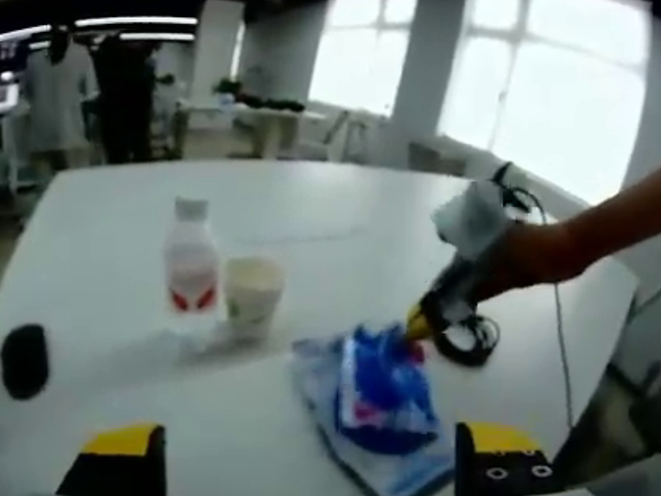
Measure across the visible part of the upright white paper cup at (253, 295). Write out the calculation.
Real span ~ 9.2 cm
Edges: (253, 256), (253, 335)
Span in pixels = 335 - 256 = 79 px
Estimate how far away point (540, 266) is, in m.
0.284
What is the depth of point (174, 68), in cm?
474.8
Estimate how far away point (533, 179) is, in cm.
204.6
